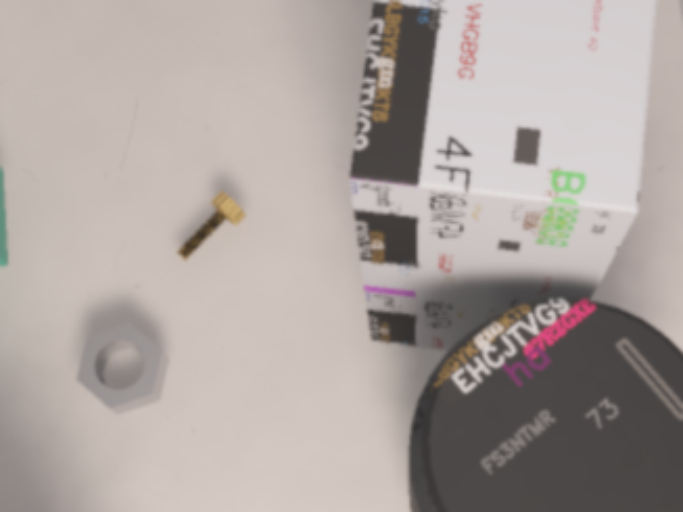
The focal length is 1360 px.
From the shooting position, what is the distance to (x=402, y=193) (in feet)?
1.01

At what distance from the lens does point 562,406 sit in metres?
0.34

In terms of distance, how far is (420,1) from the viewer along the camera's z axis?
0.31 metres

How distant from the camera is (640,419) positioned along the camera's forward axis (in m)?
0.33
